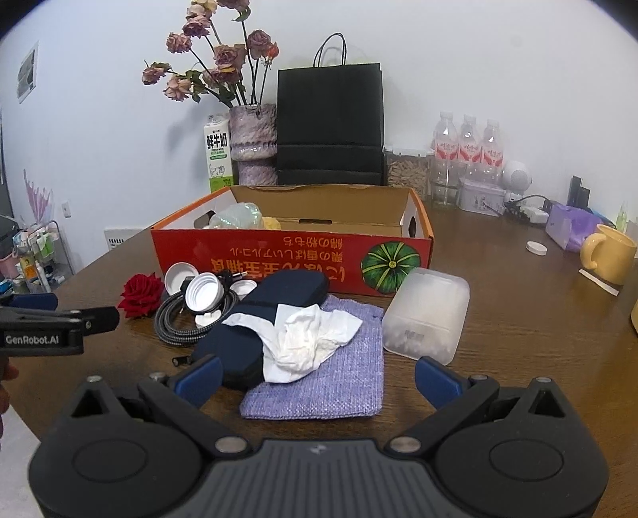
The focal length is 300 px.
Please tell me the depth of the red box at (279, 251) as seen from the camera. I need it in centimetres. A rough figure will do. Tell me briefly.
30 centimeters from the camera.
Please tell me the depth of the point at (191, 300) as seen from the camera. I need it in centimetres. A rough figure will do. Tell me briefly.
28 centimeters from the camera.
Please tell me the depth of the point at (139, 114) as seen from the camera. I need it in centimetres. A rough figure will do. Tell me briefly.
80 centimeters from the camera.
Please tell me the depth of the point at (331, 368) as seen from the camera. I need it in centimetres. A rough figure will do. Tell me briefly.
19 centimeters from the camera.
Please tell me the depth of the point at (249, 57) as seen from the camera. I need it in centimetres. A rough figure will do. Tell me briefly.
51 centimeters from the camera.
Please tell me the depth of the point at (324, 208) as seen from the camera. I need it in centimetres. A rough figure will do. Tell me briefly.
50 centimeters from the camera.
What's the z-distance of the point at (506, 214) from the camera, in centimetres? A rough figure will do. Answer in a sentence.
It's roughly 59 centimeters from the lens.
